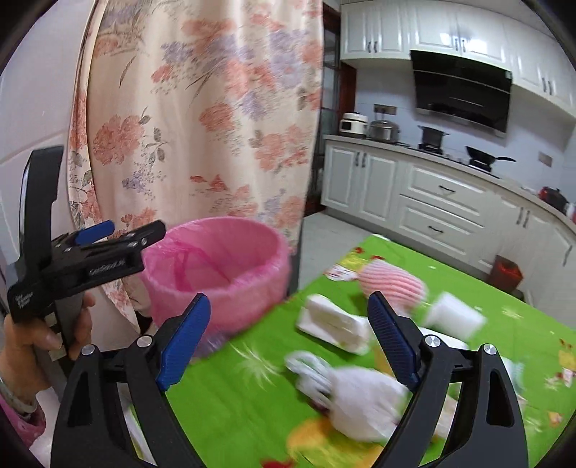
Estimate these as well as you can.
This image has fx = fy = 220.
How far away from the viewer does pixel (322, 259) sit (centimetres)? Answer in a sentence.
The depth of pixel (322, 259) is 154.9 centimetres.
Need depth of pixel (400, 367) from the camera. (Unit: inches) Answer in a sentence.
Looking through the camera, pixel (400, 367) is about 2.5 inches away.
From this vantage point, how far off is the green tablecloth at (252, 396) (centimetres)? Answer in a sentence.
Looking through the camera, the green tablecloth at (252, 396) is about 20.3 centimetres away.
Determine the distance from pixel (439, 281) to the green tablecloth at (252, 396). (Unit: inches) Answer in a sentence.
From pixel (439, 281) to the green tablecloth at (252, 396) it is 16.0 inches.
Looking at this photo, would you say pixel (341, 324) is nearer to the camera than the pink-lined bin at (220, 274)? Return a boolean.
true
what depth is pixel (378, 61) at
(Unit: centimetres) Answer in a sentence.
Looking through the camera, pixel (378, 61) is about 143.7 centimetres away.
